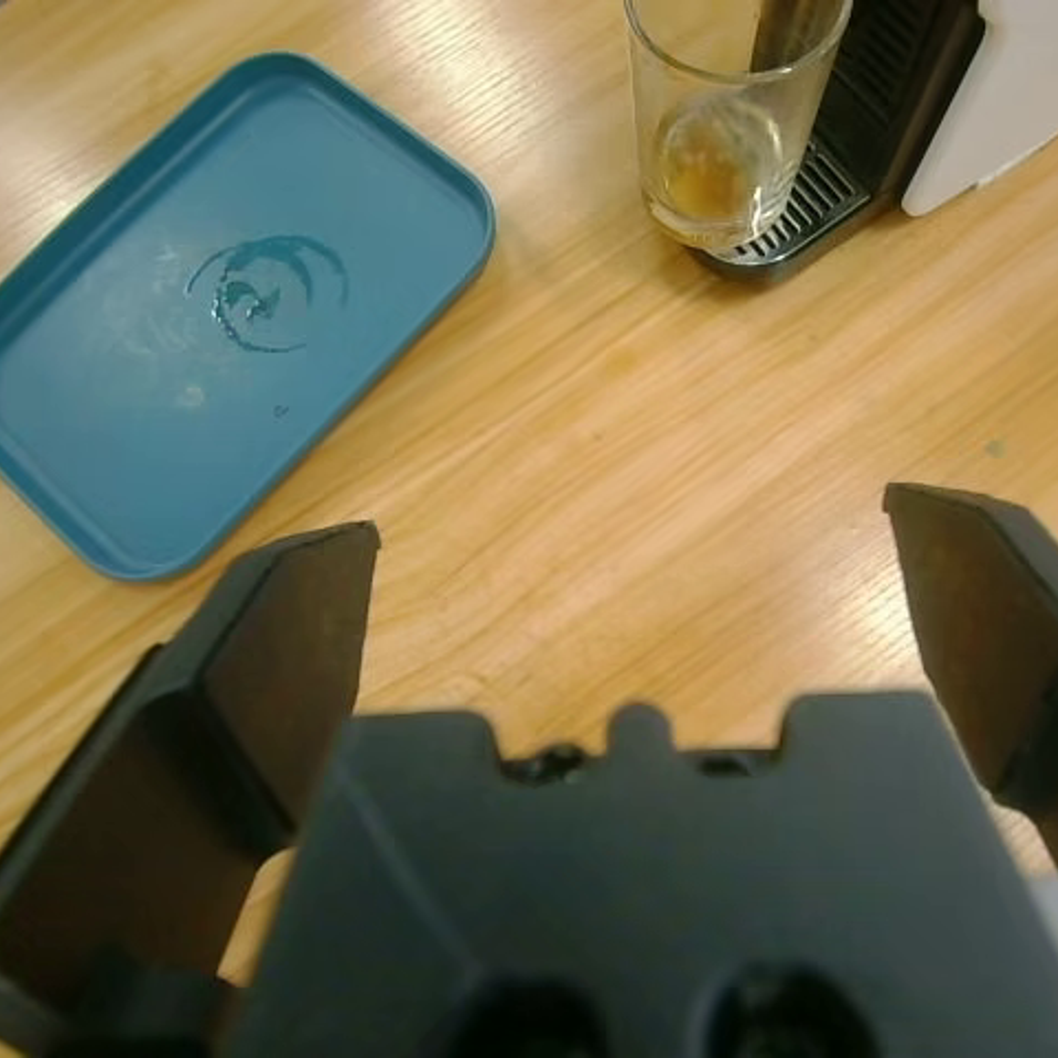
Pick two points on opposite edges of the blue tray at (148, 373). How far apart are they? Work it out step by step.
Physical size ≈ 24.1 cm
Edge pixels: (24, 500), (393, 121)
Apparent size = sqrt((393 - 24)^2 + (500 - 121)^2) = 529 px
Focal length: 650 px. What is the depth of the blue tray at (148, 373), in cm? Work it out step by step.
Distance from the camera = focal length * physical size / apparent size = 650 * 24.1 / 529 = 29.6 cm
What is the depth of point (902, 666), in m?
0.271
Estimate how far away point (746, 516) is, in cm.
28.4
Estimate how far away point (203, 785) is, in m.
0.074
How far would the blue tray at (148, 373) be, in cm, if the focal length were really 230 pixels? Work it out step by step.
Distance from the camera = focal length * physical size / apparent size = 230 * 24.1 / 529 = 10.5 cm
